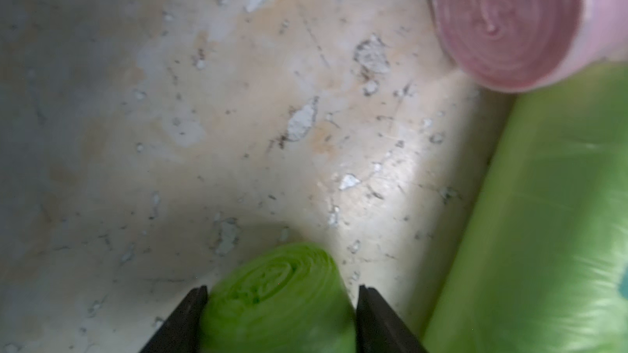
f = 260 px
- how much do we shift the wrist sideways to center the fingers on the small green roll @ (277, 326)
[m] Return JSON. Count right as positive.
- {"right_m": -0.003}
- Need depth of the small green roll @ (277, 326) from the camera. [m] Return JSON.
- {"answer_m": 0.073}
